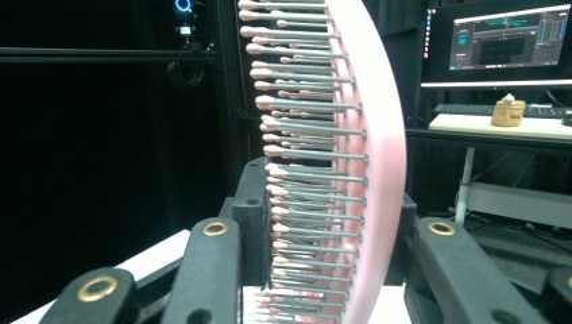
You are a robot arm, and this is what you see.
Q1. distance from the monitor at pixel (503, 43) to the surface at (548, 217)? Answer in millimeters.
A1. 787

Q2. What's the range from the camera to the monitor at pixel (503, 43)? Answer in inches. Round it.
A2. 47

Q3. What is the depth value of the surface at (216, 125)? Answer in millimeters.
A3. 1431

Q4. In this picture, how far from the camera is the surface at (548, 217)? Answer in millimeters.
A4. 1300

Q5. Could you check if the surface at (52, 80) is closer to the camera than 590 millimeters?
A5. No.

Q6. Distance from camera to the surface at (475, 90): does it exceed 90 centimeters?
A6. Yes.

